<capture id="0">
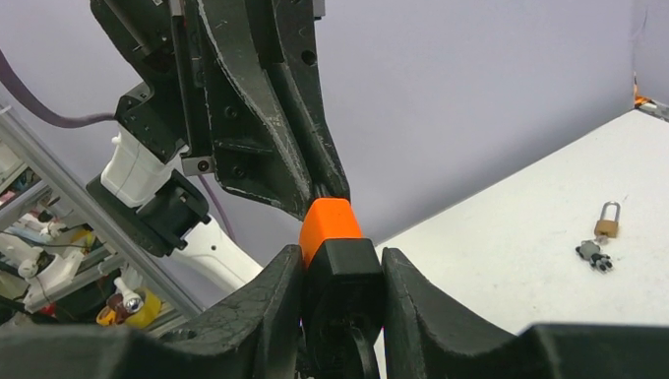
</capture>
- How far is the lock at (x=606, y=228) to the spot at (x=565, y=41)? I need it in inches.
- It's about 14.5 inches.
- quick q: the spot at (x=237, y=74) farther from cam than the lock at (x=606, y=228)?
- No
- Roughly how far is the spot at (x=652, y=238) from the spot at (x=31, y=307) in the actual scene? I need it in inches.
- approx 60.9 inches
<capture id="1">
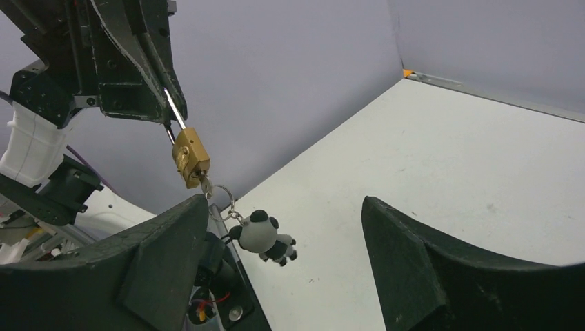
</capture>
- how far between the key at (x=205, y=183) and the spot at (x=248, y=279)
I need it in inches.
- That's roughly 20.4 inches.
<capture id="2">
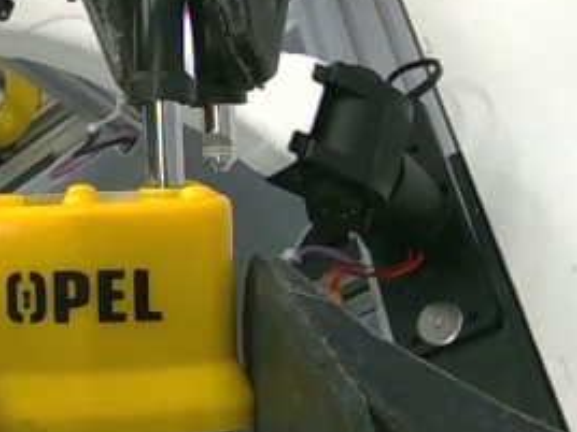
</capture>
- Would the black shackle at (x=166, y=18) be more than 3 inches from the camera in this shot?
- Yes
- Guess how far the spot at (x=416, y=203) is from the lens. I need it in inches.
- Estimated at 24.7 inches.
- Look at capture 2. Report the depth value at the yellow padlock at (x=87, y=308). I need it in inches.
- It's 5.2 inches away.
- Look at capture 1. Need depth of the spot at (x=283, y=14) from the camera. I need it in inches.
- Depth: 29.6 inches.
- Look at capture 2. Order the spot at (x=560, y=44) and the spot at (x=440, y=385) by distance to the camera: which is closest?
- It looks like the spot at (x=440, y=385) is nearer.
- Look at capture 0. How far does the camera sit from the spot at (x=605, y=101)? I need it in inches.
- 34.6 inches or so.
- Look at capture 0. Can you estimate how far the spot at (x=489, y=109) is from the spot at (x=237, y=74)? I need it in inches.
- approx 29.0 inches
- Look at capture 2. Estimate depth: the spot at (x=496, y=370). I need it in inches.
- Roughly 23.4 inches from the viewpoint.
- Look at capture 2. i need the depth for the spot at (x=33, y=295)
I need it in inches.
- Roughly 5.1 inches.
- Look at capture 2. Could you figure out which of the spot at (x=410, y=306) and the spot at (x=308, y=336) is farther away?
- The spot at (x=410, y=306), I'd say.
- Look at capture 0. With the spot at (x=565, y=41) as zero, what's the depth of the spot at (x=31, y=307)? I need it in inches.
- 18.9 inches farther.
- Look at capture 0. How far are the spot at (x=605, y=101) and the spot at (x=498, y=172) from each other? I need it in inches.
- I'd say 10.5 inches.
